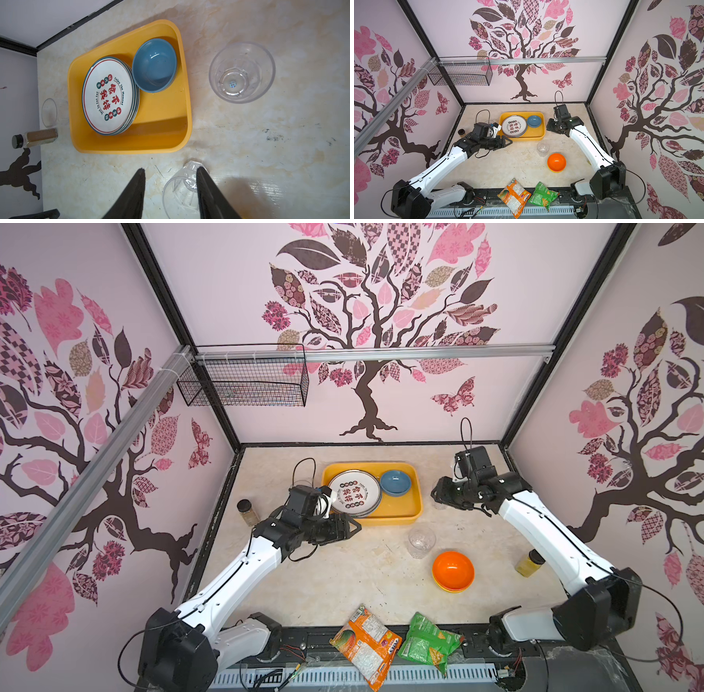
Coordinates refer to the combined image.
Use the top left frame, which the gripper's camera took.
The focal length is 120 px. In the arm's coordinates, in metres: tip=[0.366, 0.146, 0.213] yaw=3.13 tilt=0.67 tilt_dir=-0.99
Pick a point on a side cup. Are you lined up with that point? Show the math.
Side cup: pixel (242, 72)
Spot straight below the gripper: (204, 134)
Offset right in the image ≈ 0.079 m
Offset up in the image ≈ 0.123 m
Image right, in the arm's axes = (cos(yaw), sin(yaw)) = (cos(3.13), sin(3.13)) = (-1.000, 0.012)
Image up, in the arm's axes = (-sin(yaw), cos(yaw)) = (-0.012, -1.000)
Move = offset right × image right + offset up × image up = 0.079 × (-1.000, 0.012) + 0.123 × (-0.012, -1.000) = (-0.080, -0.122) m
Goal = tip + move = (0.366, 0.146) + (-0.080, -0.122) = (0.286, 0.024) m
Distance to move = √((-0.080)² + (-0.122)²) = 0.146 m
Lined up (within 0.02 m)? 0.146 ≥ 0.02, so no
